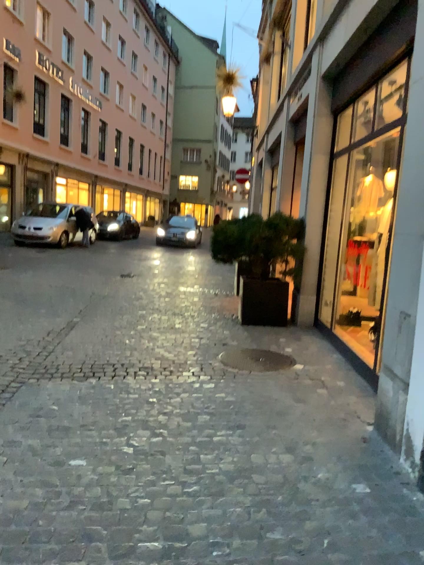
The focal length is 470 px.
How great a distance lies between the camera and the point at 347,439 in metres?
2.90

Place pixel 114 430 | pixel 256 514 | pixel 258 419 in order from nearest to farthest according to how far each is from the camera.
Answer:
pixel 256 514
pixel 114 430
pixel 258 419

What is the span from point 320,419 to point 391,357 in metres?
0.66

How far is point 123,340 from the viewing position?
4.93 metres

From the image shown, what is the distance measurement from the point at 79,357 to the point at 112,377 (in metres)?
0.62

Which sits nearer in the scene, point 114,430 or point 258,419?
point 114,430

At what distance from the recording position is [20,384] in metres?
3.62

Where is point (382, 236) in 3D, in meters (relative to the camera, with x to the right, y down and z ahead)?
(1.37, -0.32, 3.77)

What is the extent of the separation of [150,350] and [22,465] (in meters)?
2.22

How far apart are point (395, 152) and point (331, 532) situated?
2.84 m

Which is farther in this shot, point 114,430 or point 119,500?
point 114,430

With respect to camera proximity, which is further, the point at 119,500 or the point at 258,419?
the point at 258,419

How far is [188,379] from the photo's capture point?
152 inches

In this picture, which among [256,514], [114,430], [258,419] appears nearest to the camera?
[256,514]

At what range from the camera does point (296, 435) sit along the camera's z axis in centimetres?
292

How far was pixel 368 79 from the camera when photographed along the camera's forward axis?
441cm

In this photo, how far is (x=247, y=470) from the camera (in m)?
2.47

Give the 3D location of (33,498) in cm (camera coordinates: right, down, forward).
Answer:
(-81, 102, 215)

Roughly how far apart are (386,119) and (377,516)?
3107 millimetres

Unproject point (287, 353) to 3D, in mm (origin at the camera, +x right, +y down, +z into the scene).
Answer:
(759, 768, 4691)

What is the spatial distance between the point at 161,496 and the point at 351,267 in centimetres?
327

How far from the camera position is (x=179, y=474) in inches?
94.6

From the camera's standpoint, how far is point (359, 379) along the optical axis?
404 centimetres
